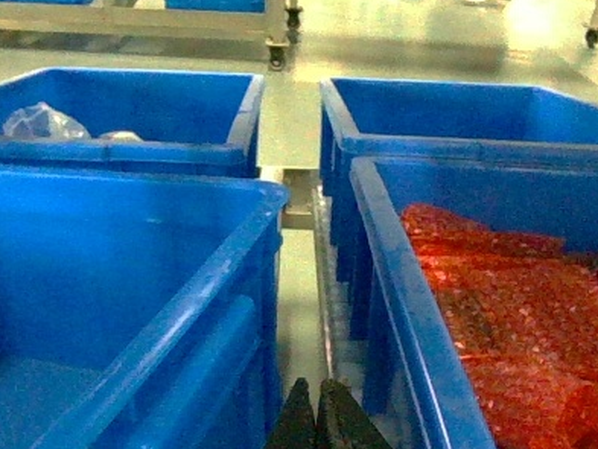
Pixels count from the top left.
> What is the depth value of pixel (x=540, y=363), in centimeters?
36.4cm
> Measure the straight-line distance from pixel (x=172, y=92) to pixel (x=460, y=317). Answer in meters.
0.671m
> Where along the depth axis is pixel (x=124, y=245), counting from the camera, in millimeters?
408mm
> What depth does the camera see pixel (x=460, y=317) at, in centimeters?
41.2cm
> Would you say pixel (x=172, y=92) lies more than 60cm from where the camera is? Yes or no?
yes
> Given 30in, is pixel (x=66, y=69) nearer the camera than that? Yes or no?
no
